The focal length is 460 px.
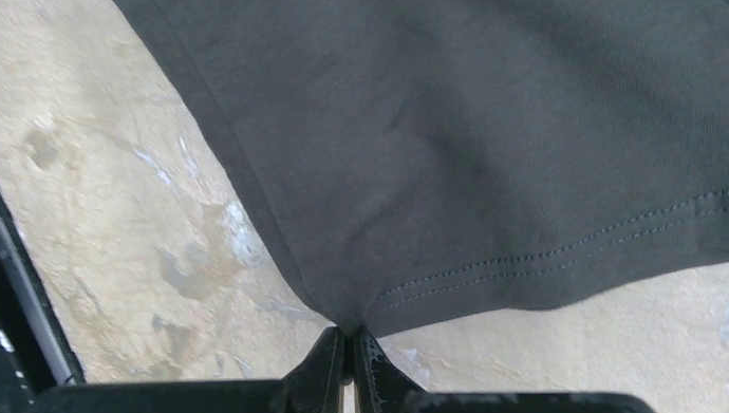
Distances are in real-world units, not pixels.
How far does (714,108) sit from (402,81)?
0.086m

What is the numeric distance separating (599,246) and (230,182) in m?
0.117

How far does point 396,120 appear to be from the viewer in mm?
139

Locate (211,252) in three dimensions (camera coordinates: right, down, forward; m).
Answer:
(-0.054, 0.016, 0.159)

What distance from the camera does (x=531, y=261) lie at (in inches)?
5.58

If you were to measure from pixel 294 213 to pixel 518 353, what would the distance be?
9.0 cm

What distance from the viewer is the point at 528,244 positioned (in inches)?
5.54

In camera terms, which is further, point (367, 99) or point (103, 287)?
point (103, 287)

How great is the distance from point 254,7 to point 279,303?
96 mm

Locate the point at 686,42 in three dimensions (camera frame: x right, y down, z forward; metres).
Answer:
(0.084, -0.043, 0.122)

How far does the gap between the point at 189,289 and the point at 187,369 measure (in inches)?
1.40

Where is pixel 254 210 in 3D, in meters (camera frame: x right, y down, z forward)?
(-0.036, 0.001, 0.150)

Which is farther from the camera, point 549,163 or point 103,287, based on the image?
point 103,287

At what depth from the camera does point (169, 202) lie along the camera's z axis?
0.155m

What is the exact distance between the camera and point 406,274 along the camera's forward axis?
0.150 metres

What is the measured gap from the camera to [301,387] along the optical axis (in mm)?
87

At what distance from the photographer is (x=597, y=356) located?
154 millimetres

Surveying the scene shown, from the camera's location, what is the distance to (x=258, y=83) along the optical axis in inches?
5.51

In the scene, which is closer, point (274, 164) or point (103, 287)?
point (274, 164)

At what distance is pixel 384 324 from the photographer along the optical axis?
154 millimetres

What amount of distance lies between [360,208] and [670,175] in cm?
9.1
